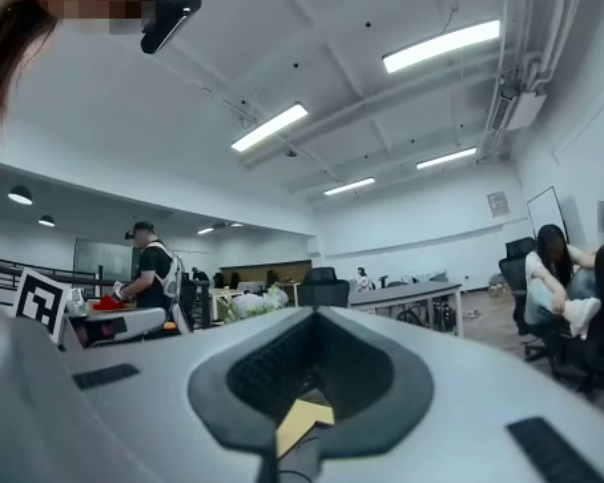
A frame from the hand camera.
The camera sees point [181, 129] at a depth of 290cm.
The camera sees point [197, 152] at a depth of 327cm.
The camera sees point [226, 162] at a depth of 378cm.
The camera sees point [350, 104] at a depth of 248cm.
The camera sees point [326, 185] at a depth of 477cm.
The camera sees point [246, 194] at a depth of 413cm.
